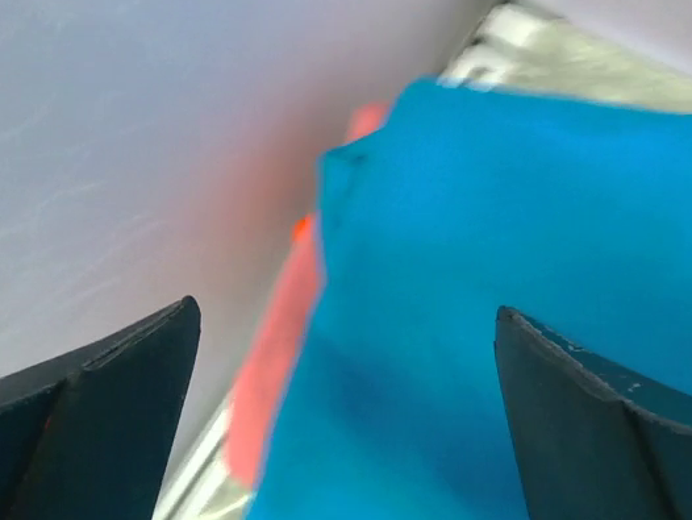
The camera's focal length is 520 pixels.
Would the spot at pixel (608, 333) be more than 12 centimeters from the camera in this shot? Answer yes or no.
Yes.
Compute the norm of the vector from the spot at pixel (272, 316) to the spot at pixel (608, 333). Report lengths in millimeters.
128
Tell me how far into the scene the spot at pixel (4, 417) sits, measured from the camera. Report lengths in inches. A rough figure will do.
3
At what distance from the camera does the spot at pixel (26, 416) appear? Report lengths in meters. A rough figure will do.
0.08
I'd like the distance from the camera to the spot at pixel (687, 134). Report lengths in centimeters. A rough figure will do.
18
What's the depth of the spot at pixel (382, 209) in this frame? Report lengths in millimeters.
212
